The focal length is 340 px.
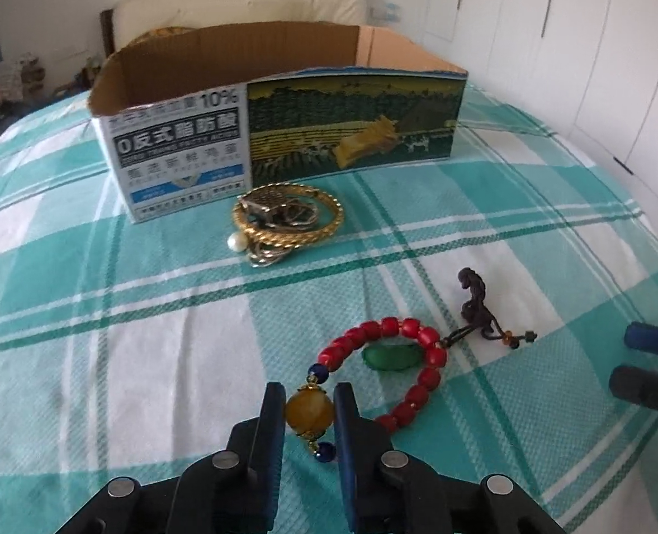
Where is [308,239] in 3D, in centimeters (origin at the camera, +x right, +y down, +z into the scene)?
(-1.1, -1.5, 18.7)

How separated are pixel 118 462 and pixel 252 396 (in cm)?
6.6

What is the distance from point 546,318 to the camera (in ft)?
0.581

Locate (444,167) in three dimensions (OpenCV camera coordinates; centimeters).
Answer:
(10.1, -8.8, 28.2)

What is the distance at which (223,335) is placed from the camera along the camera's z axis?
15.3cm

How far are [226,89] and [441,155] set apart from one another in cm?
19.8

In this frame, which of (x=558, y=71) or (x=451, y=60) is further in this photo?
(x=451, y=60)

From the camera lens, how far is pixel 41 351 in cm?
13.2

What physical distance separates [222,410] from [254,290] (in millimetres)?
66

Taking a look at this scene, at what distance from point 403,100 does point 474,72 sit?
97.07 inches

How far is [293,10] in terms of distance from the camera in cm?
179.1

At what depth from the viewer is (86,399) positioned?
0.120 meters

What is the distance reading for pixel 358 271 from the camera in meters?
0.188

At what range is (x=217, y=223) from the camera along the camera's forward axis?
0.684 feet

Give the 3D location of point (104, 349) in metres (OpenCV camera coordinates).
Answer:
(-0.110, 0.038, 0.139)

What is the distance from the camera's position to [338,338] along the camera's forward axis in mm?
148

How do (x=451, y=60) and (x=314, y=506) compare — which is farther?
(x=451, y=60)

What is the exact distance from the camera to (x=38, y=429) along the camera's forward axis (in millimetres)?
104

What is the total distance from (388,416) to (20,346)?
198mm

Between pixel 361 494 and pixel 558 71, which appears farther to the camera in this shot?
pixel 558 71

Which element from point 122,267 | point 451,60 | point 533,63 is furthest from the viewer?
point 451,60

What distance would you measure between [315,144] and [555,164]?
31.3cm

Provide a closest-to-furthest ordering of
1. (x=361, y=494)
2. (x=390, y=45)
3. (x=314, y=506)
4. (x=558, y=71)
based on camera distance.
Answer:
(x=361, y=494) < (x=314, y=506) < (x=390, y=45) < (x=558, y=71)
